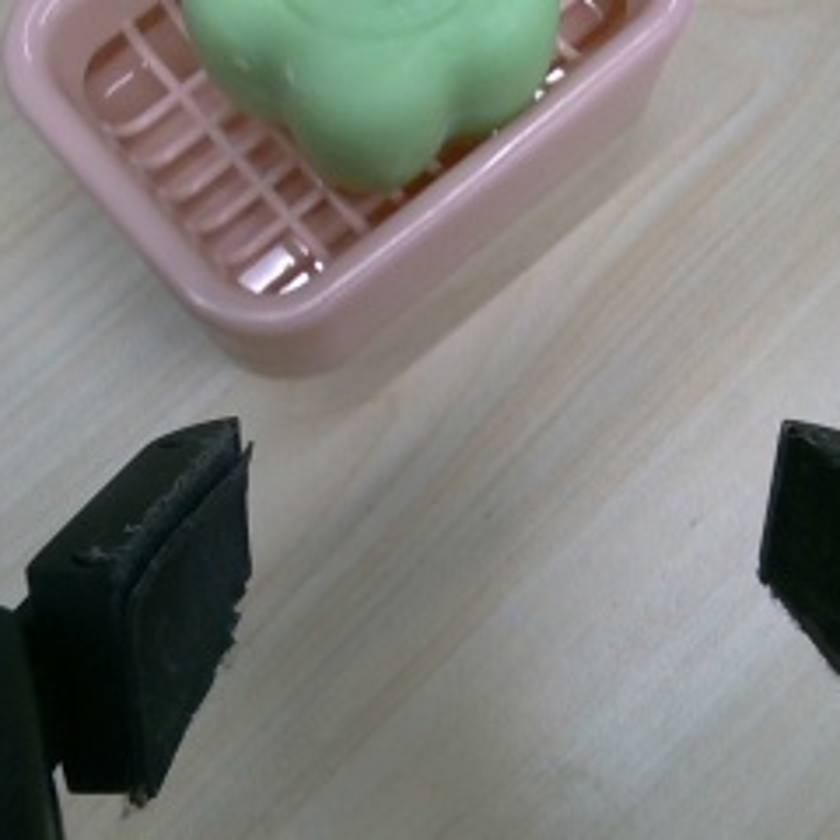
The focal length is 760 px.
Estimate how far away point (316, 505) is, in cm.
16.3
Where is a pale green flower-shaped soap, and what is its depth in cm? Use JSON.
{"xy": [386, 78], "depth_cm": 12.3}
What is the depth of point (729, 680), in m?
0.164
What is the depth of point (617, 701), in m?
0.163
